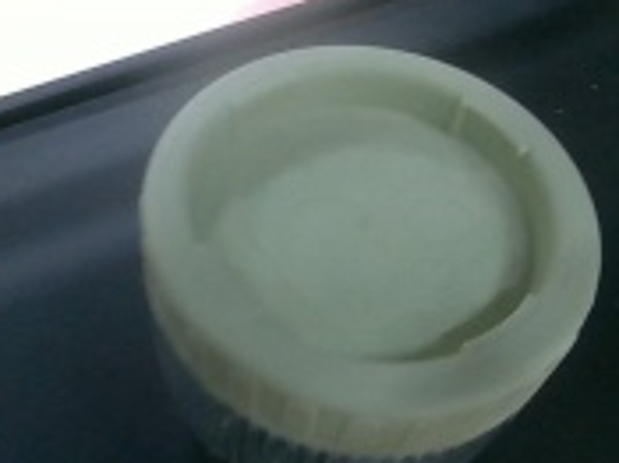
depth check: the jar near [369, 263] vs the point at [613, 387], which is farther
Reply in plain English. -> The point at [613, 387] is further away.
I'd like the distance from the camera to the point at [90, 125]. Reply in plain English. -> About 235 mm from the camera.
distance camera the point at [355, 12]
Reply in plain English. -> Estimated at 281 mm.
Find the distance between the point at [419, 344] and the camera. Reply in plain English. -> 127 mm or so.
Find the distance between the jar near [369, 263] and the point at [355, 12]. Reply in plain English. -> roughly 167 mm
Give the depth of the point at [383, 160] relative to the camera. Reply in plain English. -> That's 152 mm.
